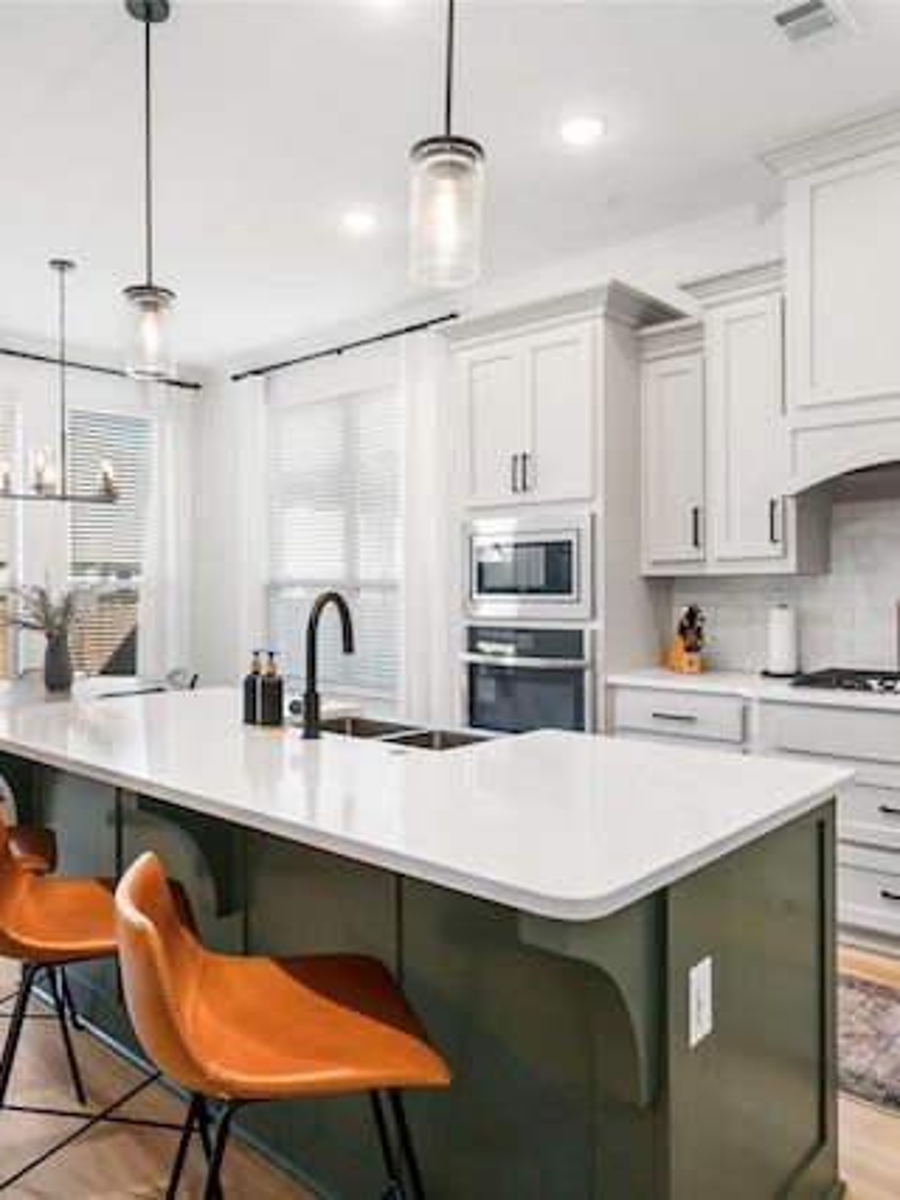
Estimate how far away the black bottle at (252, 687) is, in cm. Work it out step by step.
Edges: (254, 650), (248, 725)
Physical size ≈ 19.1 cm
Apparent size = √((254 - 248)² + (725 - 650)²) = 75 px
Focal length ≈ 920 px
Depth = focal length · physical size / apparent size = 920 · 19.1 / 75 = 234.3 cm
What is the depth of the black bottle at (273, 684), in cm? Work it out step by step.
Edges: (272, 651), (271, 726)
Physical size ≈ 18.8 cm
Apparent size = √((272 - 271)² + (726 - 651)²) = 75 px
Depth = focal length · physical size / apparent size = 920 · 18.8 / 75 = 230.6 cm
